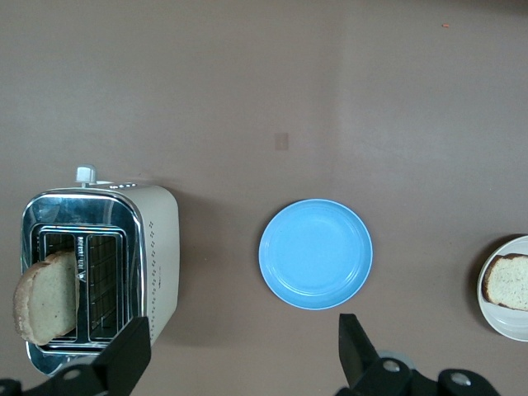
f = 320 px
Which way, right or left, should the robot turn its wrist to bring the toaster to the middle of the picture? left
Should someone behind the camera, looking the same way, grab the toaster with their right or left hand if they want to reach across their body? right
